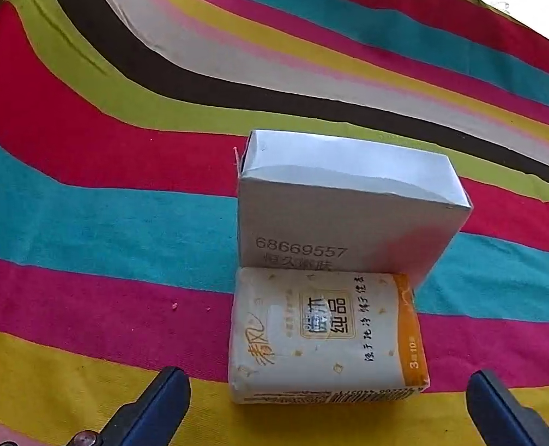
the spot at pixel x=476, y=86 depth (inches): 15.3
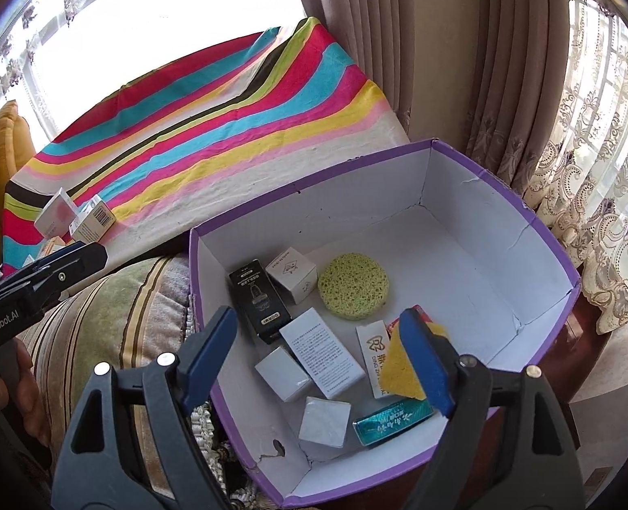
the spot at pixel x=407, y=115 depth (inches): 24.8
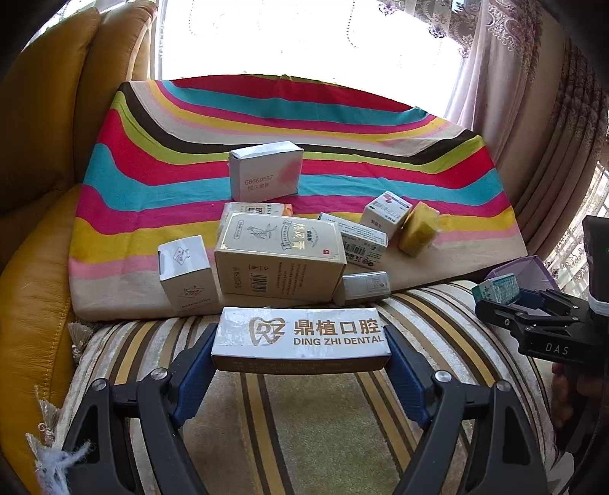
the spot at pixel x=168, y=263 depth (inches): 6.1
